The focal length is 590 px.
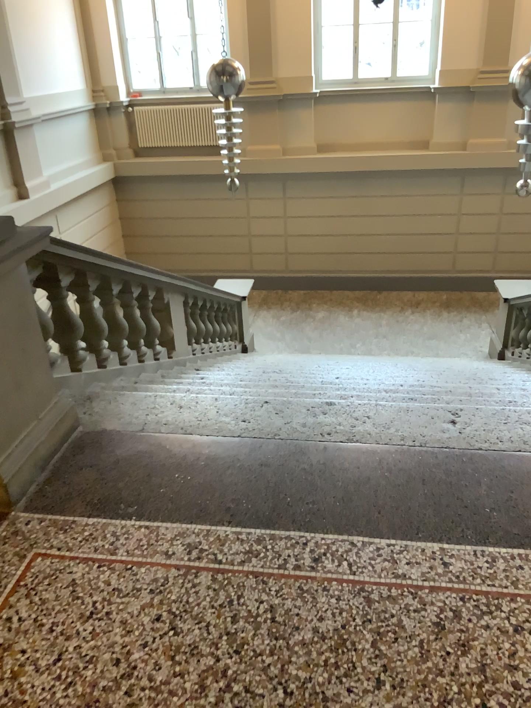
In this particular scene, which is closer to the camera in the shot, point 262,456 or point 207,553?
point 207,553

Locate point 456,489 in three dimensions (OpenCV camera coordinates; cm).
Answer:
(70, 52, 216)

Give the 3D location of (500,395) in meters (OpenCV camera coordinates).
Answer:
(1.18, 0.25, 2.96)

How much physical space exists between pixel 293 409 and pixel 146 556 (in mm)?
1076

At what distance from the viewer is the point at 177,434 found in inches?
101

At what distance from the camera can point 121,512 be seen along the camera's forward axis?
6.99 ft

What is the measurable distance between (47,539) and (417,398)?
1.81 metres

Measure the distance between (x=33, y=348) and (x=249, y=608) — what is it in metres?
1.31

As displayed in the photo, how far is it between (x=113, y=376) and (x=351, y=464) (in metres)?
1.51

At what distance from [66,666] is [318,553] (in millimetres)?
798

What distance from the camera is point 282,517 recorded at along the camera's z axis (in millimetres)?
2076

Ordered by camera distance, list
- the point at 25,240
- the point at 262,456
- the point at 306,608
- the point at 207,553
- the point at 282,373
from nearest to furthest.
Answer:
the point at 306,608
the point at 207,553
the point at 25,240
the point at 262,456
the point at 282,373

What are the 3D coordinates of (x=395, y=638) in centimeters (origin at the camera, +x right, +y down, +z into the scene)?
(36, 81, 163)

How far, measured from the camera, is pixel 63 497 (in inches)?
87.2

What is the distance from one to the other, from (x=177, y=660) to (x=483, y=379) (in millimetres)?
2338

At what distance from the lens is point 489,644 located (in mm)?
1602

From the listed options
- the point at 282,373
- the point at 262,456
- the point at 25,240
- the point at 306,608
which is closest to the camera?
the point at 306,608

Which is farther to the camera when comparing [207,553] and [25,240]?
[25,240]

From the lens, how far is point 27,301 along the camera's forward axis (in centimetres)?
230

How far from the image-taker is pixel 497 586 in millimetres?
1775

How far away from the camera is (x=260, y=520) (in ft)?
6.78

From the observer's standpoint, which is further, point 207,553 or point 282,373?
point 282,373

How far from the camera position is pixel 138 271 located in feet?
12.6
